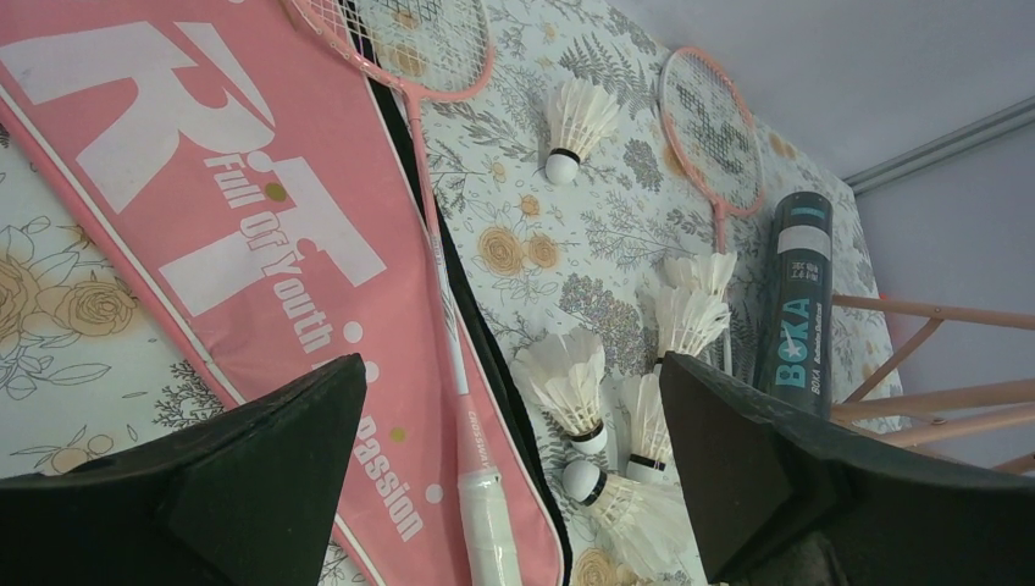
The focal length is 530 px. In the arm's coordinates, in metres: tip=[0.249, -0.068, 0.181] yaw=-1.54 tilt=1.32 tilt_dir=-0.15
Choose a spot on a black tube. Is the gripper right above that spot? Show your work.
Black tube: pixel (792, 371)
Spot straight below the gripper: (325, 434)
Error right in the image ~ 0.394 m
Error up in the image ~ 0.083 m
Image right, in the arm's axes = (cos(yaw), sin(yaw)) = (cos(-1.54), sin(-1.54)) = (0.031, -1.000)
Image up, in the arm's axes = (-sin(yaw), cos(yaw)) = (1.000, 0.031)
Move = error right * image right + error up * image up = 0.394 * (0.031, -1.000) + 0.083 * (1.000, 0.031) = (0.095, -0.391) m
Goal = tip + move = (0.249, -0.068) + (0.095, -0.391) = (0.344, -0.459) m
Distance to move = sqrt(0.095**2 + (-0.391)**2) = 0.402 m
Lined up (within 0.02 m)? 0.402 >= 0.02, so no
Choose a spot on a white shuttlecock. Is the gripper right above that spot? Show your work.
White shuttlecock: pixel (554, 366)
Spot straight below the gripper: (325, 434)
Error right in the image ~ 0.123 m
Error up in the image ~ 0.047 m
Image right, in the arm's axes = (cos(yaw), sin(yaw)) = (cos(-1.54), sin(-1.54)) = (0.031, -1.000)
Image up, in the arm's axes = (-sin(yaw), cos(yaw)) = (1.000, 0.031)
Move = error right * image right + error up * image up = 0.123 * (0.031, -1.000) + 0.047 * (1.000, 0.031) = (0.051, -0.122) m
Goal = tip + move = (0.249, -0.068) + (0.051, -0.122) = (0.300, -0.190) m
Distance to move = sqrt(0.051**2 + (-0.122)**2) = 0.132 m
Lined up (within 0.02 m)? 0.132 >= 0.02, so no
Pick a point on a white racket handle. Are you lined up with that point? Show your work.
White racket handle: pixel (483, 499)
Spot straight below the gripper: (325, 434)
Error right in the image ~ 0.075 m
Error up in the image ~ -0.032 m
Image right, in the arm's axes = (cos(yaw), sin(yaw)) = (cos(-1.54), sin(-1.54)) = (0.031, -1.000)
Image up, in the arm's axes = (-sin(yaw), cos(yaw)) = (1.000, 0.031)
Move = error right * image right + error up * image up = 0.075 * (0.031, -1.000) + (-0.032) * (1.000, 0.031) = (-0.030, -0.076) m
Goal = tip + move = (0.249, -0.068) + (-0.030, -0.076) = (0.219, -0.144) m
Distance to move = sqrt((-0.030)**2 + (-0.076)**2) = 0.082 m
Lined up (within 0.02 m)? 0.082 >= 0.02, so no
